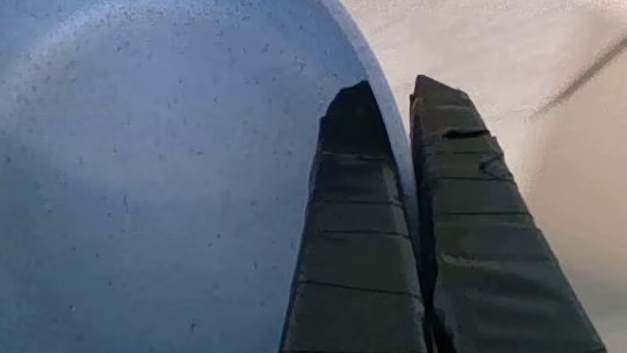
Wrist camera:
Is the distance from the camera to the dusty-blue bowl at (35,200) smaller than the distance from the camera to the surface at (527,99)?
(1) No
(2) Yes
(2)
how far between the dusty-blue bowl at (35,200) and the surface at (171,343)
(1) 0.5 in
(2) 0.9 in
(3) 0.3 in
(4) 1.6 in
(4)
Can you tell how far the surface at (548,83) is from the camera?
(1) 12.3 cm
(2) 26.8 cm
(2)
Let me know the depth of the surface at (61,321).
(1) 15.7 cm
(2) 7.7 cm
(1)
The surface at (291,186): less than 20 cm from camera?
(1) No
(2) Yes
(2)
